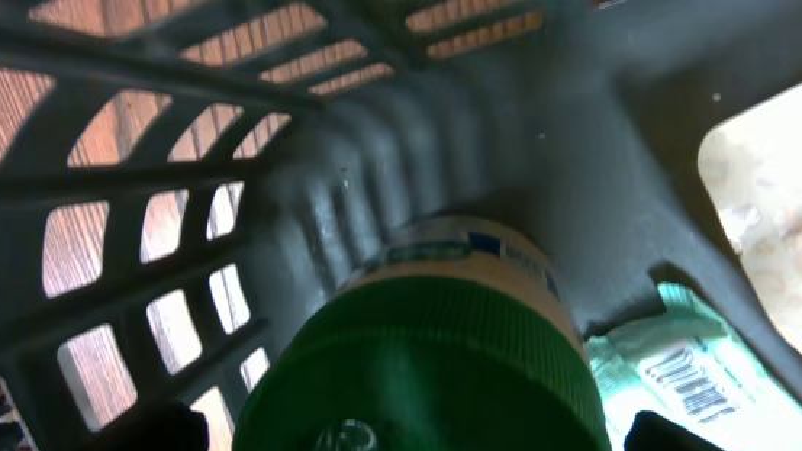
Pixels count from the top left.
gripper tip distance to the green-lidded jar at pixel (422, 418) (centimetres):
2.5
